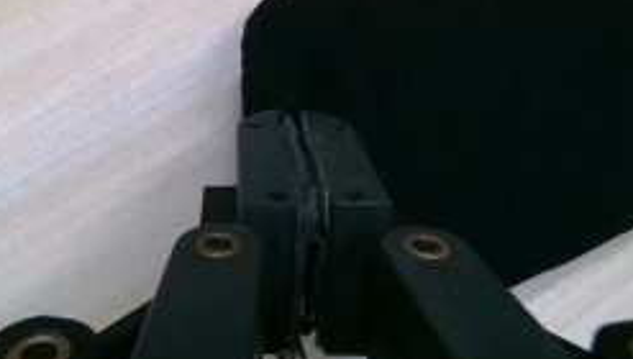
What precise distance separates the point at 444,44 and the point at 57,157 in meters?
0.09

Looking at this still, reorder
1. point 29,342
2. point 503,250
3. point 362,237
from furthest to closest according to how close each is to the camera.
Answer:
point 503,250
point 362,237
point 29,342

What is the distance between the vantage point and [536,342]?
6.1 cm

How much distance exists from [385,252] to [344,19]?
67mm

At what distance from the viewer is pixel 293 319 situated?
85mm

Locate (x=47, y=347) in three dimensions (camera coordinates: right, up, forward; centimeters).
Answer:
(-2.9, -1.8, 5.9)

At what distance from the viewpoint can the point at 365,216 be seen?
0.262 ft

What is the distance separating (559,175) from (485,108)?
0.02m

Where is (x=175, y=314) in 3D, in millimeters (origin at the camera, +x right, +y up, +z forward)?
(-15, -15, 61)

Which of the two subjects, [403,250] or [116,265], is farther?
[116,265]

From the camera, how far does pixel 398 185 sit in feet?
0.37

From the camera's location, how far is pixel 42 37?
12.5 centimetres

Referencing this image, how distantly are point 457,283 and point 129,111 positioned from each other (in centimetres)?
8.5

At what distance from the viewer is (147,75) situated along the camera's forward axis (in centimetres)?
12.7

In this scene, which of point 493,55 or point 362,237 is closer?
point 362,237

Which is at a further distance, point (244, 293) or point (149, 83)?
point (149, 83)

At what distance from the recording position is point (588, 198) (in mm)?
122

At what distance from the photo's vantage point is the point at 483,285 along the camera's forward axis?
70mm

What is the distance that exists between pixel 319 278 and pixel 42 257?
64 millimetres

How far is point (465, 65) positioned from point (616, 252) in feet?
0.18

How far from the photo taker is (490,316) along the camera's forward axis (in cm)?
6.5

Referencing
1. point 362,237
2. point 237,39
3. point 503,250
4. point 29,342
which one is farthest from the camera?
point 237,39

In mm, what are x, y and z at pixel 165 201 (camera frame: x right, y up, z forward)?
(-33, -5, 120)
